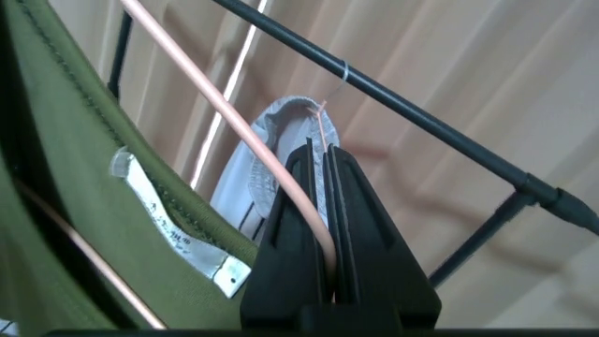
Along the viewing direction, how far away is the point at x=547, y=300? Approx. 26.4 inches.
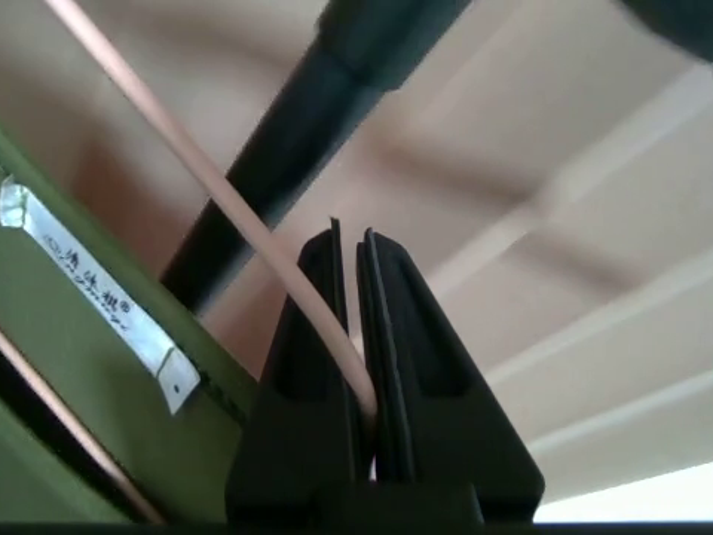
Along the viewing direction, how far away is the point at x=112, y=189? Approx. 16.2 inches.
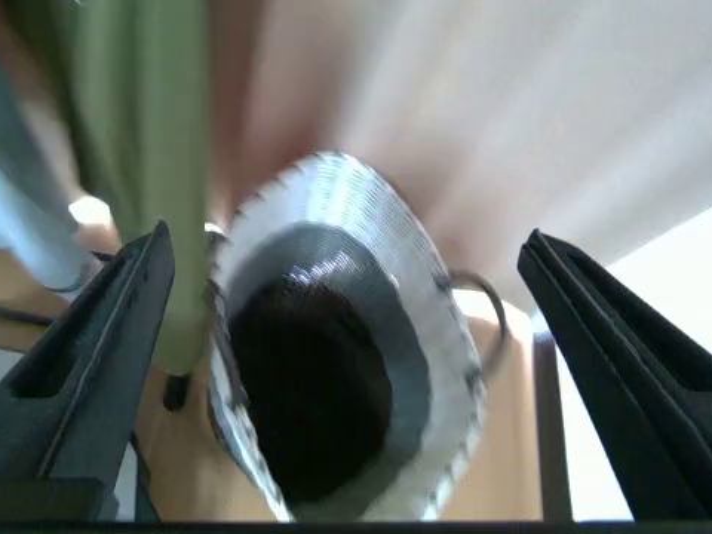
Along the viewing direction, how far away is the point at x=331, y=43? Approx. 26.1 inches.
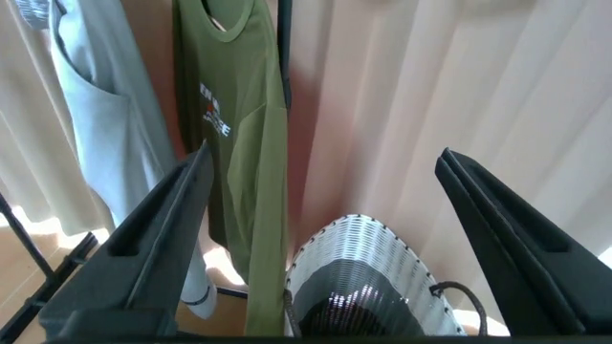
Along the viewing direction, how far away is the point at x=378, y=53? Approx. 24.6 inches.
